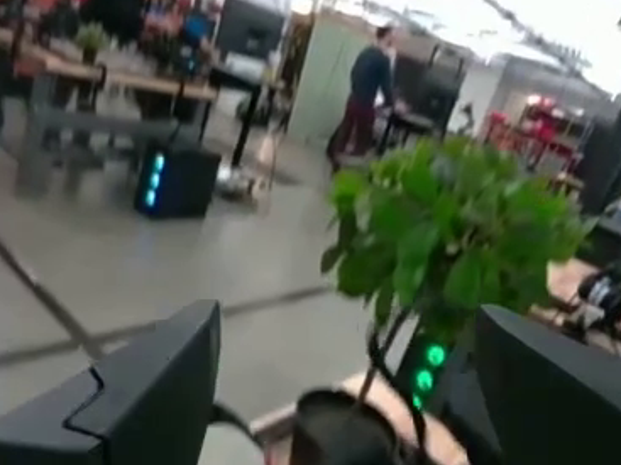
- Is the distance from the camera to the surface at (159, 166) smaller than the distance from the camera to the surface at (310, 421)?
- No
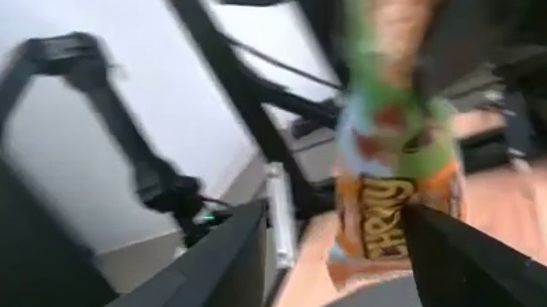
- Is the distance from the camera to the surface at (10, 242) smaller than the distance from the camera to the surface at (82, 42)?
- No
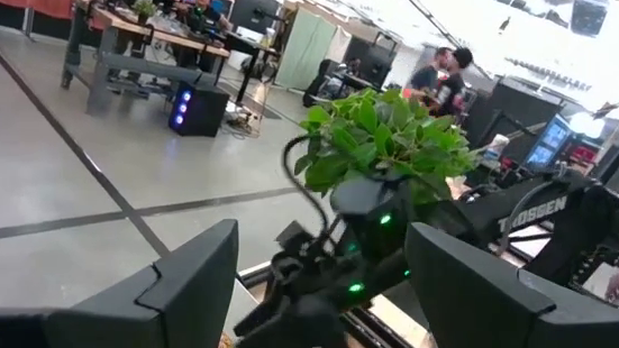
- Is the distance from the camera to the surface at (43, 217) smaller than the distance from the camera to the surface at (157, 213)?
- Yes
